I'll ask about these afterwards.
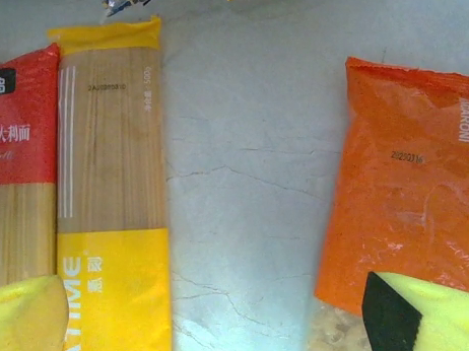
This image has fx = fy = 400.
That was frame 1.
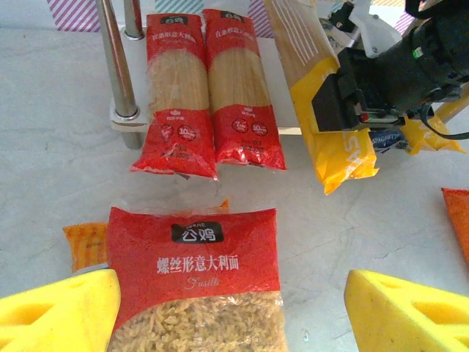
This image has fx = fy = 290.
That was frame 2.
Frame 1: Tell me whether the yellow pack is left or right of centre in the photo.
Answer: left
